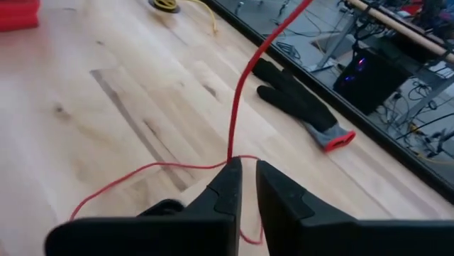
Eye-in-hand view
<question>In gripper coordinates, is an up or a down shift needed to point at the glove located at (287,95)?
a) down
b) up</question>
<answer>a)</answer>
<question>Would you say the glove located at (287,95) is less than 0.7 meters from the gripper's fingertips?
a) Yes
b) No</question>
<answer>a)</answer>
